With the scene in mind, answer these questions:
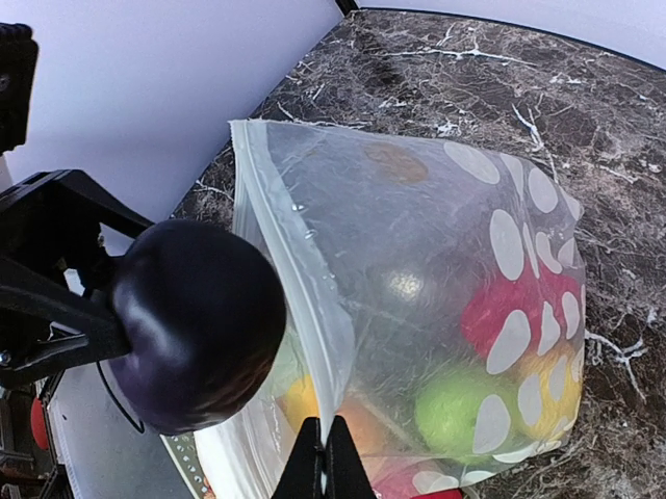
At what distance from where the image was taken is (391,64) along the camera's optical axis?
1.719 feet

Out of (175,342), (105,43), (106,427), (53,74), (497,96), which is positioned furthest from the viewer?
(106,427)

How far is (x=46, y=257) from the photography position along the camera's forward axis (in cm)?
14.9

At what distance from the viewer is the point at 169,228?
0.118 m

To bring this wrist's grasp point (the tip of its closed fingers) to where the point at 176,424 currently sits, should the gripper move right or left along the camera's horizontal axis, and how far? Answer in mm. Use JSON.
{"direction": "left", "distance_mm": 55}

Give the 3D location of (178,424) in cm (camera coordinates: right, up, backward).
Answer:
(-5.4, -6.4, -11.4)

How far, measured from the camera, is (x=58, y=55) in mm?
424

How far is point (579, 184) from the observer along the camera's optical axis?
1.006 ft

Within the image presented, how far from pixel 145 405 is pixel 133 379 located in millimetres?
11

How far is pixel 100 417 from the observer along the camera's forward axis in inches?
21.37

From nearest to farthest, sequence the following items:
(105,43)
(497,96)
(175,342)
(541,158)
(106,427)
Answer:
(175,342), (541,158), (497,96), (105,43), (106,427)

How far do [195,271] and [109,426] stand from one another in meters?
0.626

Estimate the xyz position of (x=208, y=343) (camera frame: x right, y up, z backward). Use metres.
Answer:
(-0.035, -0.029, -0.104)

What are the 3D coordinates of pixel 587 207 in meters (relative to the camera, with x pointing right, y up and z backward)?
(0.270, 0.044, -0.294)

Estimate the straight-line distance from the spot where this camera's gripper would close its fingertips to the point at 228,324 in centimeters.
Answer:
4.4

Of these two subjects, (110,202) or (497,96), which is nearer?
(110,202)

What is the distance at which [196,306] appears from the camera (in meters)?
0.104

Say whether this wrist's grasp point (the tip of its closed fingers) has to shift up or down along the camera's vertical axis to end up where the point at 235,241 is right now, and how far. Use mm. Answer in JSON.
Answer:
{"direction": "up", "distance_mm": 55}

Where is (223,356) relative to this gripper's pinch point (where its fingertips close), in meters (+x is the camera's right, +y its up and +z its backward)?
(-0.032, 0.019, -0.013)

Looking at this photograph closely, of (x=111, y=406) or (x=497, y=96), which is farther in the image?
(x=111, y=406)

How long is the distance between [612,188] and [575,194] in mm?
44

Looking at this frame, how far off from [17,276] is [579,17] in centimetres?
64.4

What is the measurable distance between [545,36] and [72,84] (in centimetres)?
77.1

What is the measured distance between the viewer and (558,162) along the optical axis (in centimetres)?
32.7

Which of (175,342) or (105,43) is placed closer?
(175,342)

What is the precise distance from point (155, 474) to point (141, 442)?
0.064 metres

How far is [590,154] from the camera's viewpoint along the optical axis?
309 mm
